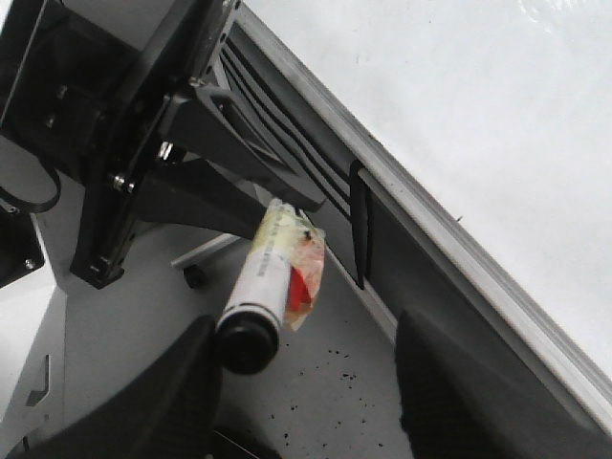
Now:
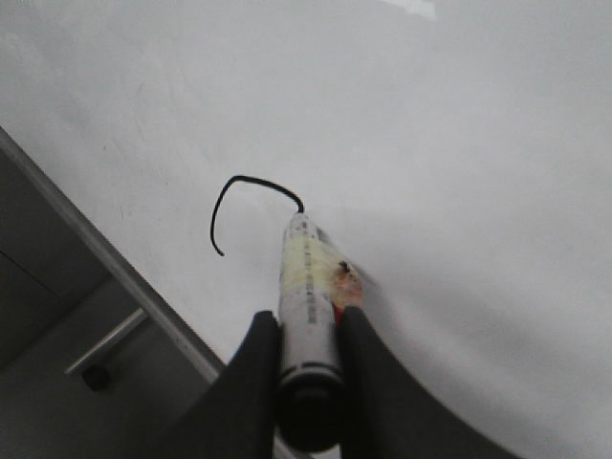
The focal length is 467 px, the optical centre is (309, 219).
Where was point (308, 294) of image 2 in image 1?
moved
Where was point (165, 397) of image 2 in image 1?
hidden
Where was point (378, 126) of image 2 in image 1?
out of view
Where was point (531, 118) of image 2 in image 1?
out of view
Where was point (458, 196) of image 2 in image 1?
out of view
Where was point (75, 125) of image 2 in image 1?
out of view
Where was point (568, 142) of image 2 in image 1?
out of view
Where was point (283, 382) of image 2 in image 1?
on the gripper
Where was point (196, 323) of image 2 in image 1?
[419, 170]
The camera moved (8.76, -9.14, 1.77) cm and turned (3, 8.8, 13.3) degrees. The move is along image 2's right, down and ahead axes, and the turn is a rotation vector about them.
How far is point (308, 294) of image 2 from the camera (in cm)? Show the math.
Same point in image 1: it moved, so can't triangulate
Depth by eye: about 12.3 cm
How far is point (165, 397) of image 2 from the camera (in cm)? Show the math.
Same point in image 1: hidden, so can't triangulate
Depth by eye: about 117.9 cm
